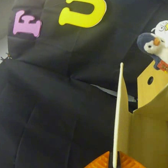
Tell me the depth offset from the surface at (x=158, y=96) to the surface at (x=100, y=136). Use millimeters. Leave out the unit.
Answer: 532
how far away is the surface at (x=153, y=28) from the camera in this shot
Use millimeters. Leave out the unit.
Answer: 428
Which is nearer to the camera, would you say: the surface at (x=89, y=85) or the surface at (x=51, y=115)?
Answer: surface at (x=51, y=115)
